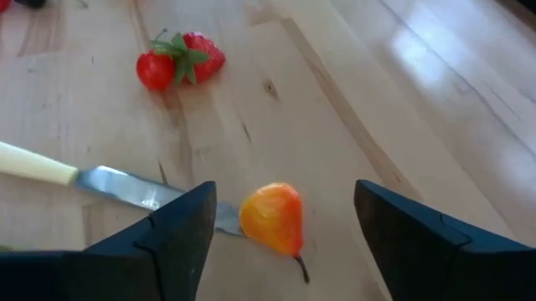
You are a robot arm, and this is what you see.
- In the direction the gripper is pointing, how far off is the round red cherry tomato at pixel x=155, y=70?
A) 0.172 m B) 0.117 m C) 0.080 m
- C
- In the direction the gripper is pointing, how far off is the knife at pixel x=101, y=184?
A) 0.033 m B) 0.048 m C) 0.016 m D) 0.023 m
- A
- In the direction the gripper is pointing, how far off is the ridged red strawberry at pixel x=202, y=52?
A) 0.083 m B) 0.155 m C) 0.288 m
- A
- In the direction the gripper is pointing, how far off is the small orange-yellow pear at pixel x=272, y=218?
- 0.009 m
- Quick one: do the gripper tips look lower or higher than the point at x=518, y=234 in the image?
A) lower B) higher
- B
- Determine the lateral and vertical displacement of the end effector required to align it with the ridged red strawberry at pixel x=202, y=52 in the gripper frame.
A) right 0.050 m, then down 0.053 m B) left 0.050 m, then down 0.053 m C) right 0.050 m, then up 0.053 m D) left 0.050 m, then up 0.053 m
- D
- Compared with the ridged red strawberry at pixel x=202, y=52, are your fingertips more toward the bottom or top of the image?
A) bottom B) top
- A
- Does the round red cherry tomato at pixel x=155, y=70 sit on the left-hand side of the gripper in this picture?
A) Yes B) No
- A
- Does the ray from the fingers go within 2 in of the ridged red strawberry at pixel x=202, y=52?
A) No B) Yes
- A
